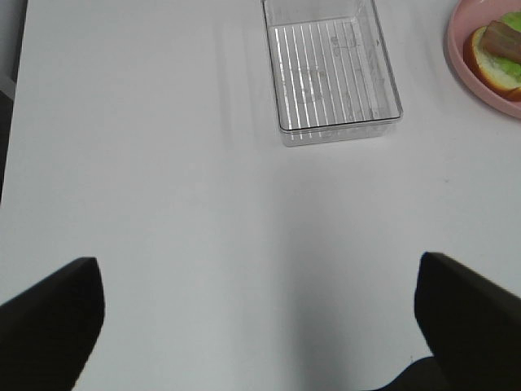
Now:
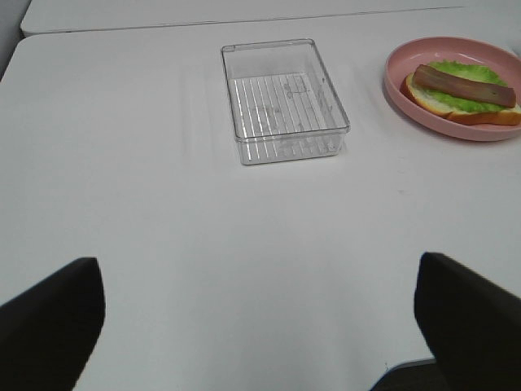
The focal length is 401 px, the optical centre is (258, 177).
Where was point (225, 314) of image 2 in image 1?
[272, 307]
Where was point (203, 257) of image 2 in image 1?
[250, 251]
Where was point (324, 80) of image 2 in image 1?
[378, 43]
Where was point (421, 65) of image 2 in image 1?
[493, 21]
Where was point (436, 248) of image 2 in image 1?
[473, 248]
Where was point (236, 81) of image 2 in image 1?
[277, 29]
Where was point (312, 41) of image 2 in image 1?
out of view
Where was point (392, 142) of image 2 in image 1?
[445, 119]
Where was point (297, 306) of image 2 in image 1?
[336, 303]
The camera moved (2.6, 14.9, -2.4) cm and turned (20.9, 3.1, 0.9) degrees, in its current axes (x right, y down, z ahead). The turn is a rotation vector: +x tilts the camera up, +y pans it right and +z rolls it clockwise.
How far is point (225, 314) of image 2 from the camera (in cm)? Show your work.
Match in image 1: (272, 307)
Lens distortion: small
With the camera's turn undone = (272, 307) rotated by (-20.9, -3.1, -0.9) degrees = (255, 500)
Parallax in y = 500 - 314 = 186 px
Pixels from centre = 500 - 177 = 323 px
Depth = (focal length * move down - pixels from centre * move ahead) / parallax = (401 * 14.9 - 323 * (-2.4)) / 186 = (5974.9 - (-775.2)) / 186 = 6750.1 / 186 = 36.3 cm
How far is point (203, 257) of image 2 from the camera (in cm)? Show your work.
Match in image 1: (250, 251)
Lens distortion: small
With the camera's turn undone = (250, 251) rotated by (-20.9, -3.1, -0.9) degrees = (228, 422)
Parallax in y = 422 - 257 = 165 px
Pixels from centre = 422 - 177 = 245 px
Depth = (focal length * move down - pixels from centre * move ahead) / parallax = (401 * 14.9 - 245 * (-2.4)) / 165 = (5974.9 - (-588)) / 165 = 6562.9 / 165 = 39.8 cm
